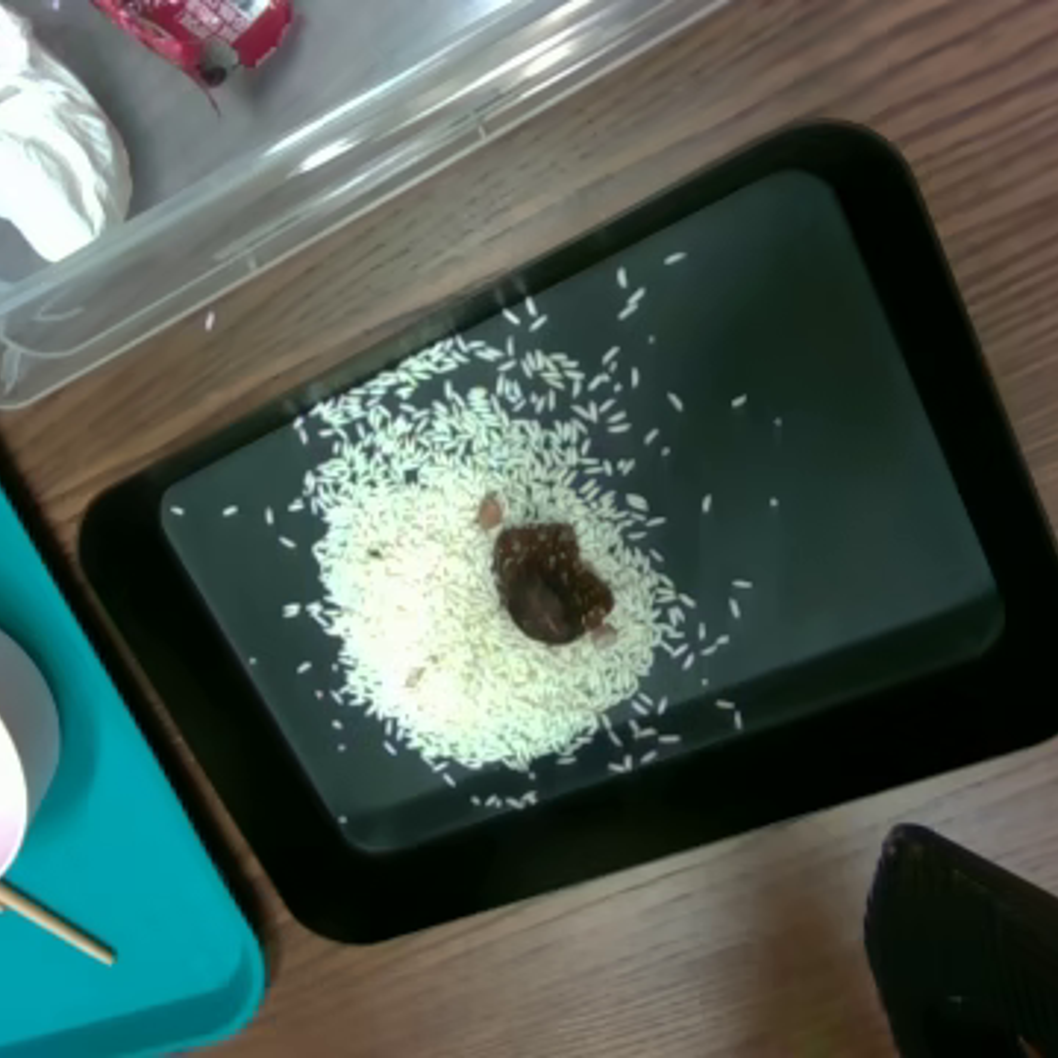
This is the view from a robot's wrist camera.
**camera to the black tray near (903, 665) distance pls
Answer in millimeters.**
Around 310 mm

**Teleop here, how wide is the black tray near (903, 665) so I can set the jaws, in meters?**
Around 0.197 m

